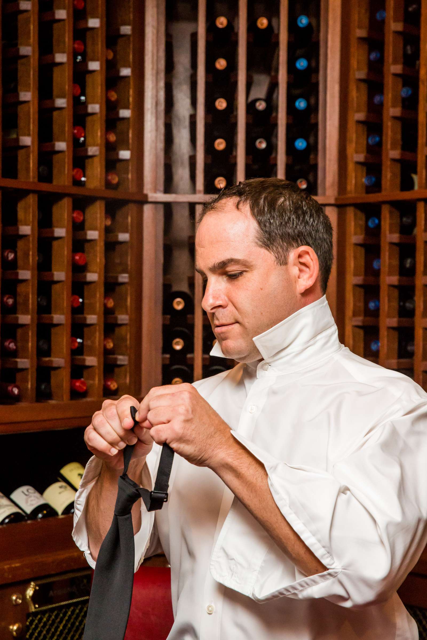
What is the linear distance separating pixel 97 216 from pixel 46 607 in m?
1.40

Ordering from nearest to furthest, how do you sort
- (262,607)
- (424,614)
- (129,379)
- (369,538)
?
(369,538)
(262,607)
(424,614)
(129,379)

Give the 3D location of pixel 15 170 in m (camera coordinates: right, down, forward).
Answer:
(-0.78, -0.59, 2.49)

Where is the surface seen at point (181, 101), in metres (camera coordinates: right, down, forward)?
(-0.14, -0.94, 2.72)

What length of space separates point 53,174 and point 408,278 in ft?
4.62

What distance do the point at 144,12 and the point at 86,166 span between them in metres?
0.68

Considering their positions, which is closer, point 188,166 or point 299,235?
point 299,235

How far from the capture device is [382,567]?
989 mm

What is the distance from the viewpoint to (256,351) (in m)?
1.34

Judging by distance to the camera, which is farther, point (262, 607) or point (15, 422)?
point (15, 422)

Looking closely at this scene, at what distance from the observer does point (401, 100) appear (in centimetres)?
247

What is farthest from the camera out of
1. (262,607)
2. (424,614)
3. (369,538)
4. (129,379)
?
(129,379)

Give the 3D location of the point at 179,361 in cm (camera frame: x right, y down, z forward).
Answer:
(-14, 17, 260)

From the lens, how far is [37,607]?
6.92 ft

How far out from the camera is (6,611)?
2.07 m

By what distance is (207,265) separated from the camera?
52.3 inches

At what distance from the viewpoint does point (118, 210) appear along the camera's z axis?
255 cm

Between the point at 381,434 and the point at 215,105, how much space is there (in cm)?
188

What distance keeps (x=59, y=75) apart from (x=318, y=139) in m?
1.04

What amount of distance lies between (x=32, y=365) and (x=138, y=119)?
3.50 ft

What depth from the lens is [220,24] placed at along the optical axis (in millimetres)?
2582

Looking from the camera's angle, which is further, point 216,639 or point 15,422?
point 15,422

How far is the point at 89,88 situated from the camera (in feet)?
8.04
